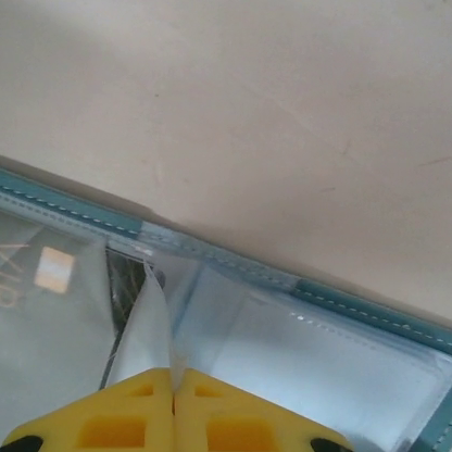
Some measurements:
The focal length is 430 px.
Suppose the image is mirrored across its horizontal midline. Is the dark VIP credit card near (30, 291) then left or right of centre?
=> left
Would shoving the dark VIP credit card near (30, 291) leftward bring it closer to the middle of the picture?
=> no
